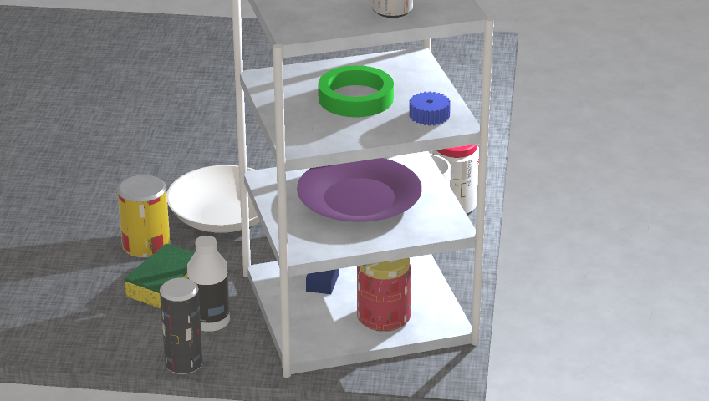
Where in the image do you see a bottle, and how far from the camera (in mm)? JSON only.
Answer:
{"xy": [210, 283], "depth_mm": 2526}

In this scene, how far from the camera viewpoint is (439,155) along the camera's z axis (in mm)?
2780

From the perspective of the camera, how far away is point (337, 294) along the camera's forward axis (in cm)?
261.8

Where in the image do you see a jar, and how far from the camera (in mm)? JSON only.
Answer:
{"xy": [384, 294], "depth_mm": 2499}

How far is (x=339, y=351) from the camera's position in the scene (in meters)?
2.502

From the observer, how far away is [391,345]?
251.3cm

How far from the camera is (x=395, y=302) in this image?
8.237 ft

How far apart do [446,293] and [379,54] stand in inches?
14.52

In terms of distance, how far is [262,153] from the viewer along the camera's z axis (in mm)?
2994

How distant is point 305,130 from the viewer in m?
2.361

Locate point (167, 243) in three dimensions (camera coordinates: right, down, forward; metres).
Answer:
(-0.289, 0.067, 2.740)

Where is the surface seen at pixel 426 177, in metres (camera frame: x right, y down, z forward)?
(0.105, -0.033, 2.578)

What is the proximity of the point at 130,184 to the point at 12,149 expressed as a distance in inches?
15.38

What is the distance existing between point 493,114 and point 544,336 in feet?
2.675

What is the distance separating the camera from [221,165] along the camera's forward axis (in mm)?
2879

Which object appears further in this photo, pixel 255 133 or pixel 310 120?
pixel 255 133

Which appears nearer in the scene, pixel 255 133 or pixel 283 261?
pixel 283 261

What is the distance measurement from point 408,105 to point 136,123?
80.2cm

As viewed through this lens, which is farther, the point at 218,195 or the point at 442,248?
the point at 218,195
